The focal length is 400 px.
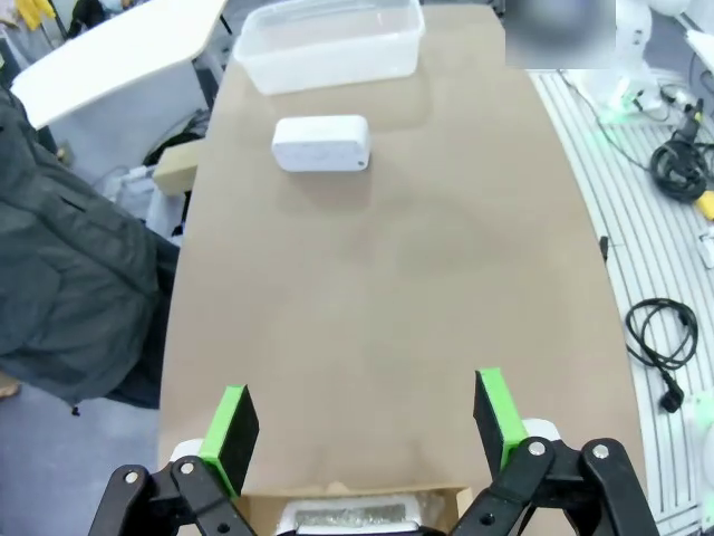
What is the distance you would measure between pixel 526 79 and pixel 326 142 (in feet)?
1.317

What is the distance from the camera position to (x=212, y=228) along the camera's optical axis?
57.8cm

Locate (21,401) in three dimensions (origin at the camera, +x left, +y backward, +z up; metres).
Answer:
(1.749, -1.487, -0.657)

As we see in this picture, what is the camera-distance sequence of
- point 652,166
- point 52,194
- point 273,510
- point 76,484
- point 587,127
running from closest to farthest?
point 273,510
point 52,194
point 652,166
point 587,127
point 76,484

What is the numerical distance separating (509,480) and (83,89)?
1299 millimetres

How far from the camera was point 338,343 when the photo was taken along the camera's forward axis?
1.571 ft

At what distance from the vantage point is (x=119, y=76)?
866 millimetres

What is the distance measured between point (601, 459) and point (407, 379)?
37.6 centimetres

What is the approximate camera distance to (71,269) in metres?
0.482

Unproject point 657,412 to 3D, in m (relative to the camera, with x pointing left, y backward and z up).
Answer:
(-0.470, -0.493, -0.219)

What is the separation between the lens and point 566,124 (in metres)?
0.752

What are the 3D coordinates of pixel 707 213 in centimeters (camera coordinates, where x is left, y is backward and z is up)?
(-70.9, -60.3, 12.3)

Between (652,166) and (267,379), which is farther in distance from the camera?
(652,166)

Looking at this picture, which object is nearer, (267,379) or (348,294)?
(267,379)

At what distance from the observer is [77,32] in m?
2.666

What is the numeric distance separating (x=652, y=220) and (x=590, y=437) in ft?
1.586

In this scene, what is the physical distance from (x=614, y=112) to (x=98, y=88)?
130.2 centimetres

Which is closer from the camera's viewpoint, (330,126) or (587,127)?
(330,126)

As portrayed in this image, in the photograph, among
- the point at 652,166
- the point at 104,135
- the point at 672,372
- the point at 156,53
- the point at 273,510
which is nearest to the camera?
the point at 273,510

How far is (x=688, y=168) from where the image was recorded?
63.2cm

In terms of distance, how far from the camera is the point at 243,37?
2.093 ft

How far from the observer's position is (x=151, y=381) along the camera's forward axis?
0.681m

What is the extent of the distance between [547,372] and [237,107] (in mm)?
672
